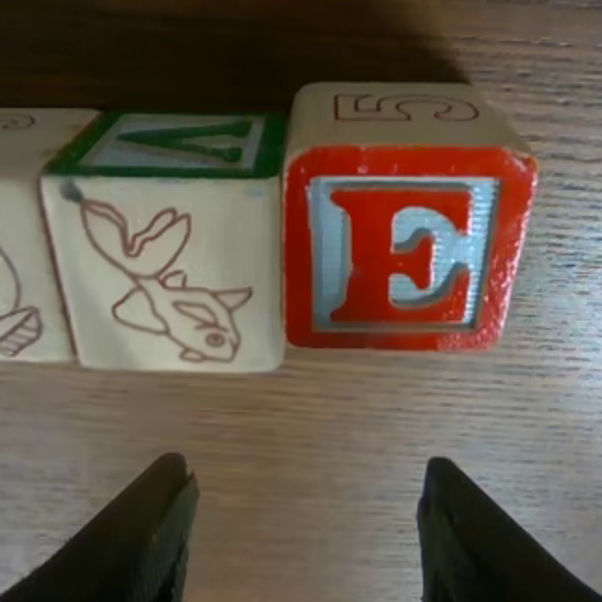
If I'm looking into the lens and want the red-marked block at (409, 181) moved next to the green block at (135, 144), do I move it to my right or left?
right
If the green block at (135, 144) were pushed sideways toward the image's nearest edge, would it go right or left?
left
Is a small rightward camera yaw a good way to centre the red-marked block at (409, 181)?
yes
